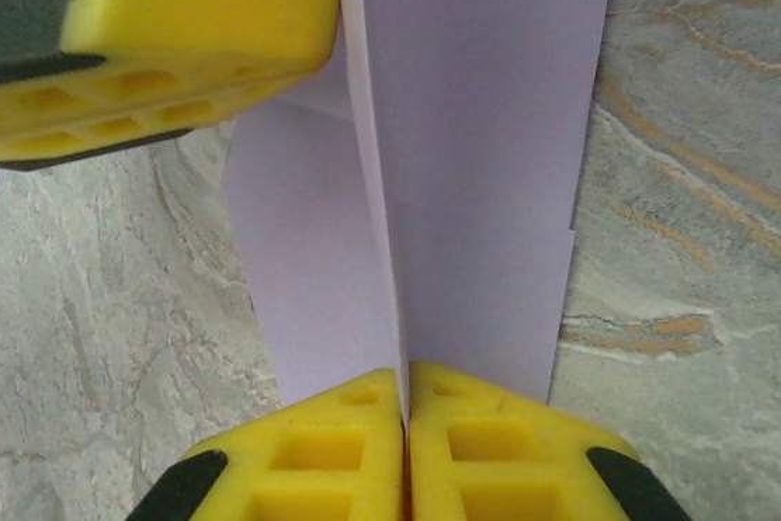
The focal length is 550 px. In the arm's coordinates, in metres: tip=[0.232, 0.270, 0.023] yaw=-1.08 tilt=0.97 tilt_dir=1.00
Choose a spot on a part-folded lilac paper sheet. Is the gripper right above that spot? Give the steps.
Part-folded lilac paper sheet: pixel (403, 187)
Going straight down, the gripper lands at: (432, 391)
Error right in the image ≈ -0.003 m
Error up in the image ≈ 0.040 m
Image right, in the arm's axes = (cos(yaw), sin(yaw)) = (cos(-1.08), sin(-1.08)) = (0.471, -0.882)
Image up, in the arm's axes = (-sin(yaw), cos(yaw)) = (0.882, 0.471)
Move = error right × image right + error up × image up = -0.003 × (0.471, -0.882) + 0.040 × (0.882, 0.471) = (0.034, 0.021) m
Target = tip + move = (0.232, 0.270) + (0.034, 0.021) = (0.266, 0.291) m
Length of the move = √(0.034² + 0.021²) = 0.040 m
Lined up (within 0.02 m)? 0.040 ≥ 0.02, so no
